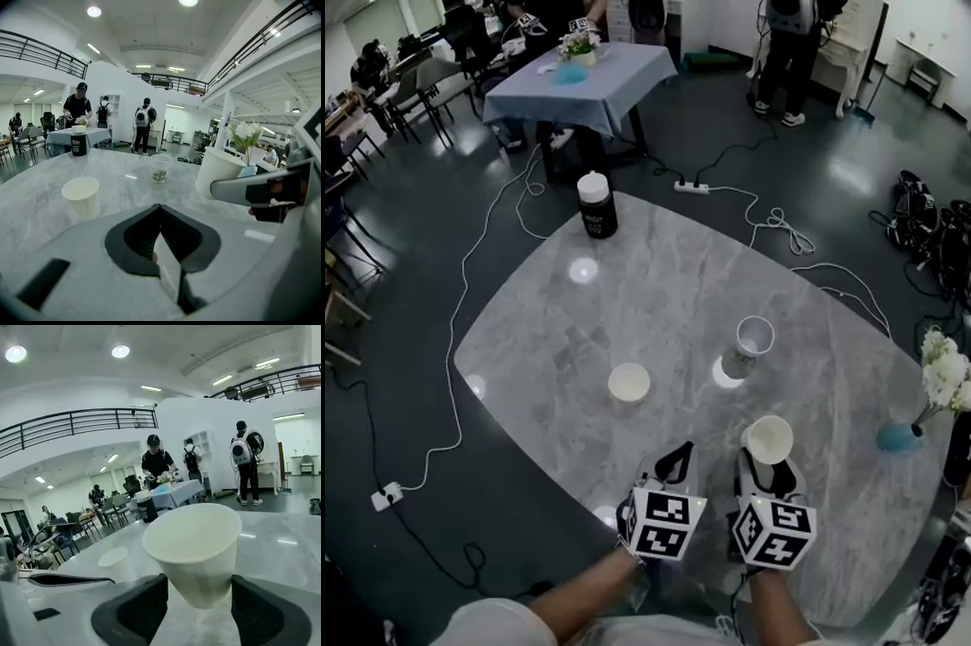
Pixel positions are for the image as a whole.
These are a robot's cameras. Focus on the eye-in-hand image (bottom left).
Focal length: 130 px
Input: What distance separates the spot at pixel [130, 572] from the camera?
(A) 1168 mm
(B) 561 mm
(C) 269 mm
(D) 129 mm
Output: (C)
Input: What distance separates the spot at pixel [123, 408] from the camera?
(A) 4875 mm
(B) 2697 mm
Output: (A)
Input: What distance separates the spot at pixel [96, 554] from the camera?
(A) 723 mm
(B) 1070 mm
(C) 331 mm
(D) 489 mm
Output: (D)
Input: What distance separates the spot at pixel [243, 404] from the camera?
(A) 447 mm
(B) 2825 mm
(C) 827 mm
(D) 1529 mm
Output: (B)
